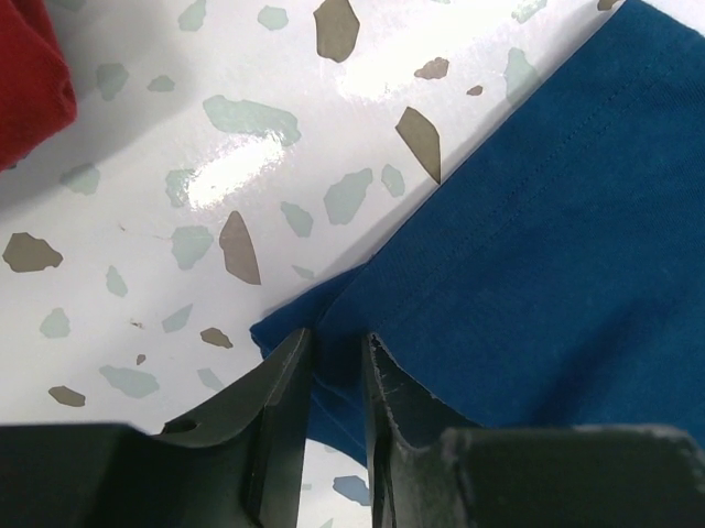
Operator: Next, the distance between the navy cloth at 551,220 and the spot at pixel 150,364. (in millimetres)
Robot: 157 millimeters
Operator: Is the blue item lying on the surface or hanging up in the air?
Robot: Lying on the surface
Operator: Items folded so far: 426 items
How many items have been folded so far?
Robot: So far, 426 items have been folded.
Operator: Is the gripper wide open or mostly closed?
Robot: Mostly closed, with a narrow gap
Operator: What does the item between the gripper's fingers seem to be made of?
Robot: Soft woven or knitted fabric
